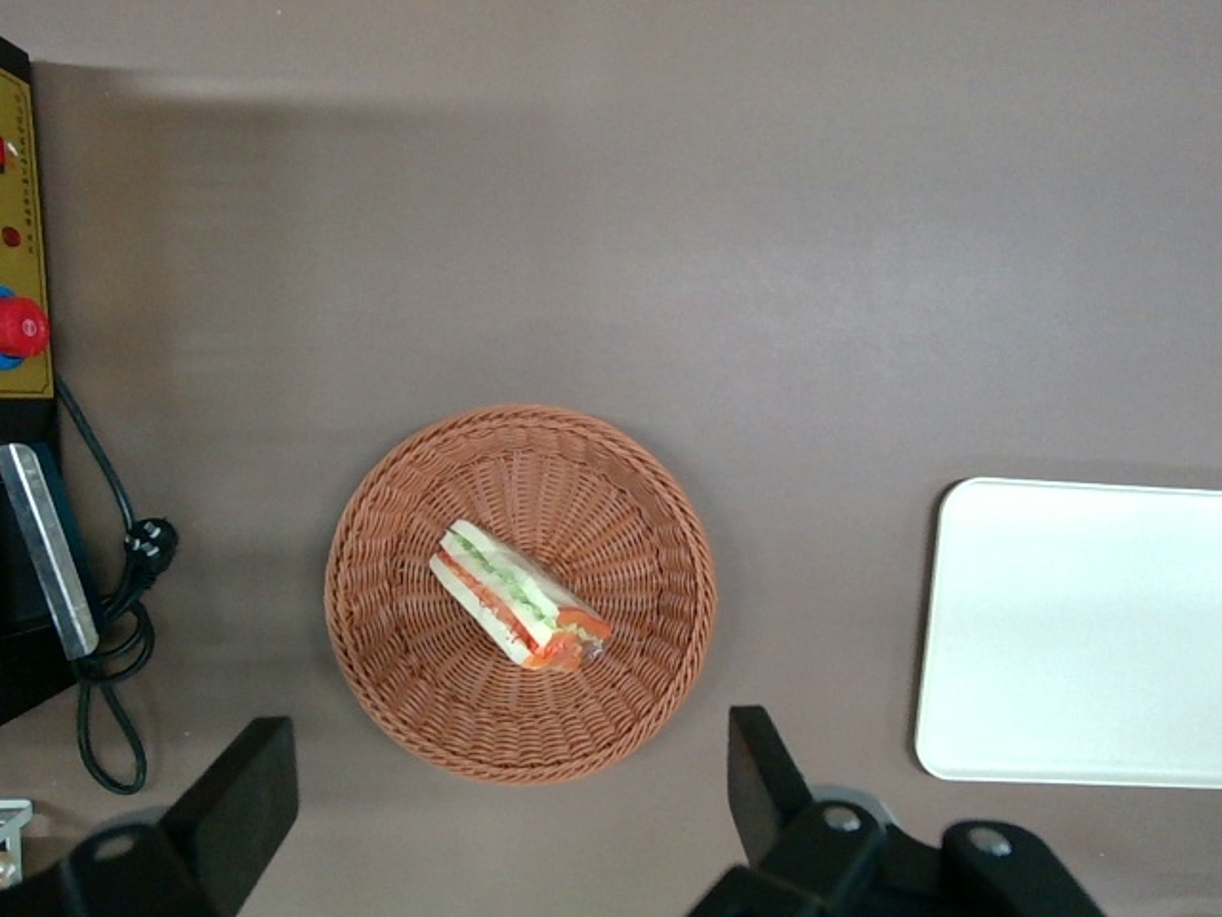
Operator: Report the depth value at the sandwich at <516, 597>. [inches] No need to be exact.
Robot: 20 inches
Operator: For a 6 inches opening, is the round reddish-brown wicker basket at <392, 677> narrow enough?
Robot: nope
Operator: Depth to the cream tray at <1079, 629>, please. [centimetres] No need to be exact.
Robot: 64 centimetres
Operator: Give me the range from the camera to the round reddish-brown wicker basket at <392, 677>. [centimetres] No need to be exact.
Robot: 58 centimetres
